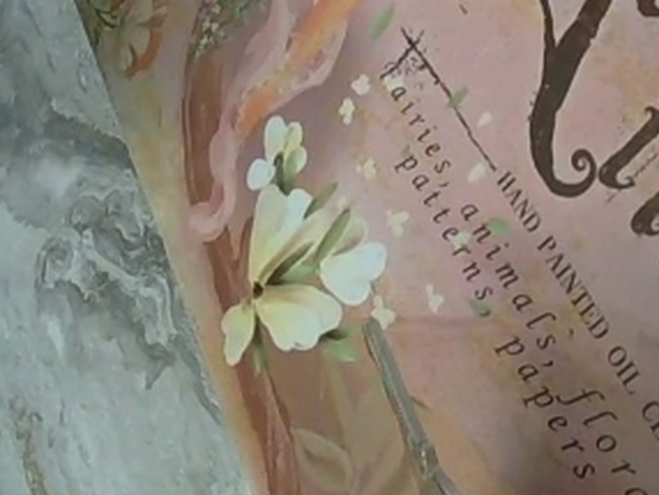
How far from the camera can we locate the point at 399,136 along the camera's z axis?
0.118m

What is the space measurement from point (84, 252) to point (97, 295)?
0.021 m

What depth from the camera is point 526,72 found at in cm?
10.5

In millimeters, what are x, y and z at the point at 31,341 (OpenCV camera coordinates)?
(-115, 37, 371)

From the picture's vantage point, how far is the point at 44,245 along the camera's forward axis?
1.233 feet

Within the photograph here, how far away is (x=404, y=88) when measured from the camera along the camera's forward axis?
118mm

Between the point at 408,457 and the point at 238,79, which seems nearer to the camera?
the point at 408,457

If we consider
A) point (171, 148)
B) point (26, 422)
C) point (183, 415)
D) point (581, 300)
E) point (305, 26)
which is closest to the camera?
point (581, 300)

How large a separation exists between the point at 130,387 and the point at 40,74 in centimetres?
16.1

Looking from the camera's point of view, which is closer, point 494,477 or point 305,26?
point 494,477

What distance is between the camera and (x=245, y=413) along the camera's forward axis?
5.25 inches

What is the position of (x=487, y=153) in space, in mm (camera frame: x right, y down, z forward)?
(19, -11, 108)

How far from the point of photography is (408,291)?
0.114m

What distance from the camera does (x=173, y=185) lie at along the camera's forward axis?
0.153 metres

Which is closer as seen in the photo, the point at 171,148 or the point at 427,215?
the point at 427,215

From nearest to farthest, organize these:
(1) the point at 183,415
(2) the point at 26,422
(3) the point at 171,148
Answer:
(3) the point at 171,148
(1) the point at 183,415
(2) the point at 26,422

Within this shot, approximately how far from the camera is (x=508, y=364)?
103 millimetres

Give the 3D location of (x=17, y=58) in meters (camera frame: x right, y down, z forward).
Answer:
(-0.139, -0.085, 0.422)

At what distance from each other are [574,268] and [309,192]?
1.74 inches

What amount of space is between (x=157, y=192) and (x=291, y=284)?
39mm

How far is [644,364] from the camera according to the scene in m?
0.091
